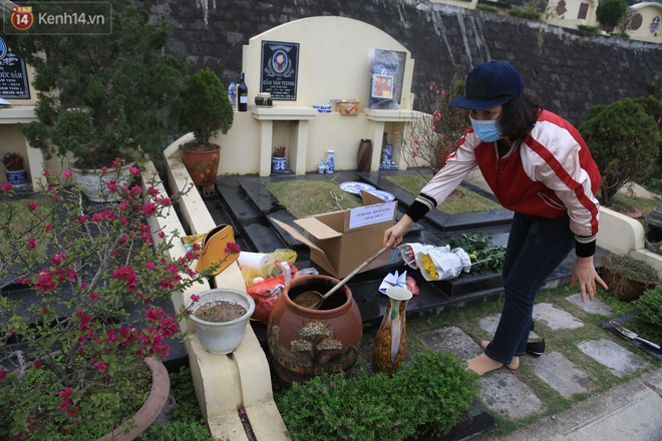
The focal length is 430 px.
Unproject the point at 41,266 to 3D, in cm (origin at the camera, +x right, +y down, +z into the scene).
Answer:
(-126, 20, 186)

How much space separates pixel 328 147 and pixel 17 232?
3.97 metres

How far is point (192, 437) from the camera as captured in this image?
6.48 ft

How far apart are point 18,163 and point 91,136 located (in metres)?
1.28

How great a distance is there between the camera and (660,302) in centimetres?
339

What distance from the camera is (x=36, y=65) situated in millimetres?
4062

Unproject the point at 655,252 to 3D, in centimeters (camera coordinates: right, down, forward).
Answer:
(358, 35, 471)

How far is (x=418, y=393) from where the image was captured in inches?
89.2

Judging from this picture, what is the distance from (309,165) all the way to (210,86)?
6.18 feet

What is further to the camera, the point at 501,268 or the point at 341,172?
the point at 341,172

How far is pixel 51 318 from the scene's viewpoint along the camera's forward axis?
1560mm

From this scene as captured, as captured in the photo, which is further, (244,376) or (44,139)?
(44,139)

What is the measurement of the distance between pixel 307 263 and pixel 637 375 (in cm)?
265

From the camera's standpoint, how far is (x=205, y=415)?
229cm

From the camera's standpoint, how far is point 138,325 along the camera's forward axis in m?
2.80

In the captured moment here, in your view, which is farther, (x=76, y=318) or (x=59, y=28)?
(x=59, y=28)

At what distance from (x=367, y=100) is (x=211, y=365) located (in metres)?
5.13

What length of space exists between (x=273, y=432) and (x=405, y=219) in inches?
53.3

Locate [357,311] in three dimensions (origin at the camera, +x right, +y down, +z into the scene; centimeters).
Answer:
(16, 54, 254)

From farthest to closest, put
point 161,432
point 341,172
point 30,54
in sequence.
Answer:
point 341,172
point 30,54
point 161,432

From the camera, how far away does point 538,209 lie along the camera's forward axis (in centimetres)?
230

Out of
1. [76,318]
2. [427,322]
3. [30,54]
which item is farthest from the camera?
[30,54]

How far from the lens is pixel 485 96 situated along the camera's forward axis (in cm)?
204
